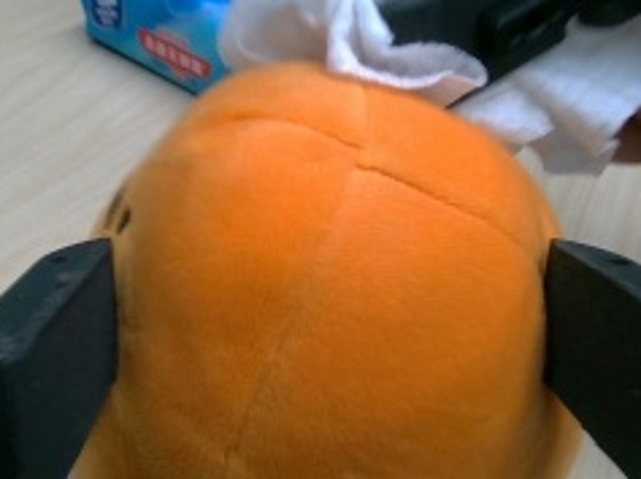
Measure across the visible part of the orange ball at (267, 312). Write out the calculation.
Actual span ≈ 6.4 cm
Edges: (120, 312), (542, 312)
Apparent span = 542 − 120 = 422 px
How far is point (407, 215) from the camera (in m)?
0.082
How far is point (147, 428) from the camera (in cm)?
8.4
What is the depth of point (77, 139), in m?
0.304
